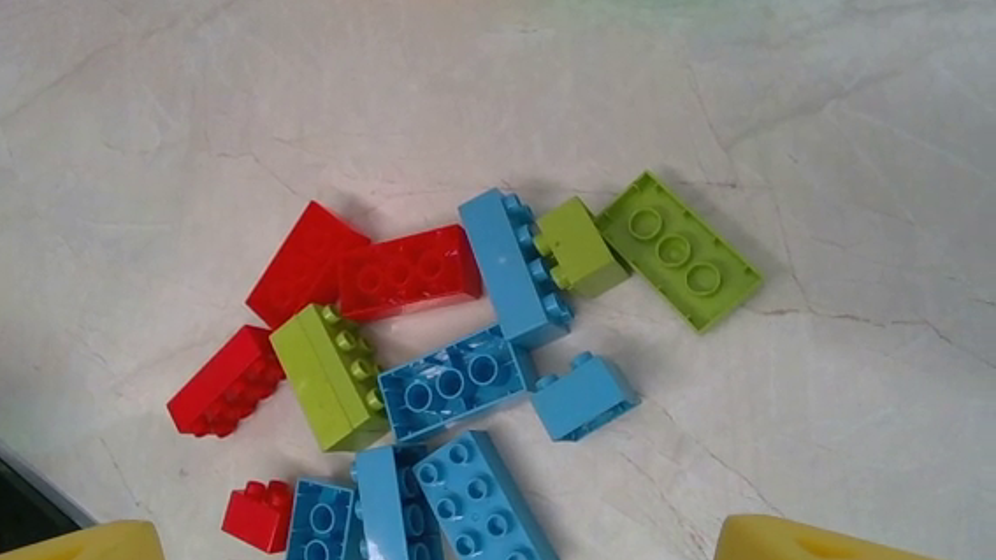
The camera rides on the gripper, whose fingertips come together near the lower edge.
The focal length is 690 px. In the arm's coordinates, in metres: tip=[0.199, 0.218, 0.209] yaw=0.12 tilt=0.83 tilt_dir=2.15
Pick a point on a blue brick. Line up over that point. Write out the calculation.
Blue brick: pixel (498, 541)
Where the gripper would land: (661, 505)
Error right in the picture ~ -0.061 m
Error up in the picture ~ -0.013 m
Picture right, in the arm's axes = (cos(yaw), sin(yaw)) = (cos(0.12), sin(0.12)) = (0.993, 0.120)
Picture up, in the arm's axes = (-sin(yaw), cos(yaw)) = (-0.120, 0.993)
Move = error right * picture right + error up * picture up = -0.061 * (0.993, 0.120) + (-0.013) * (-0.120, 0.993) = (-0.059, -0.020) m
Goal = tip + move = (0.199, 0.218) + (-0.059, -0.020) = (0.140, 0.198) m
Length of the move = sqrt((-0.059)**2 + (-0.020)**2) = 0.062 m
Lined up before the move (within 0.02 m)? 0.062 >= 0.02, so no
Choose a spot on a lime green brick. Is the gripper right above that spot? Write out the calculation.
Lime green brick: pixel (654, 230)
Where the gripper would land: (661, 505)
Error right in the picture ~ 0.010 m
Error up in the picture ~ 0.106 m
Picture right, in the arm's axes = (cos(yaw), sin(yaw)) = (cos(0.12), sin(0.12)) = (0.993, 0.120)
Picture up, in the arm's axes = (-sin(yaw), cos(yaw)) = (-0.120, 0.993)
Move = error right * picture right + error up * picture up = 0.010 * (0.993, 0.120) + 0.106 * (-0.120, 0.993) = (-0.003, 0.106) m
Goal = tip + move = (0.199, 0.218) + (-0.003, 0.106) = (0.196, 0.324) m
Length of the move = sqrt((-0.003)**2 + 0.106**2) = 0.106 m
Lined up (within 0.02 m)? 0.106 >= 0.02, so no
